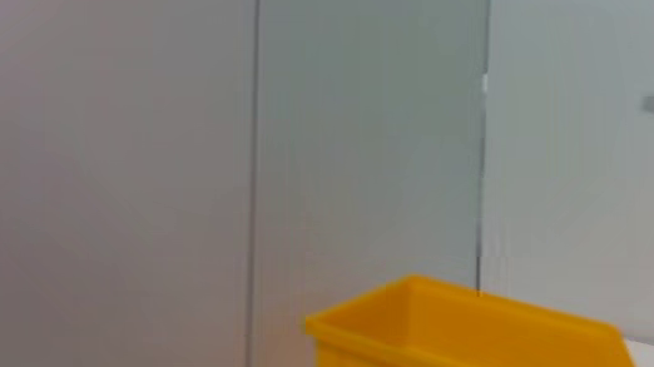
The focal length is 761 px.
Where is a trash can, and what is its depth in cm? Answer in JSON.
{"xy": [469, 333], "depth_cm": 62.3}
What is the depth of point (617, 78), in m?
0.851
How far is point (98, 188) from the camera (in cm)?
47.6
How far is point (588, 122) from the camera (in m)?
0.869
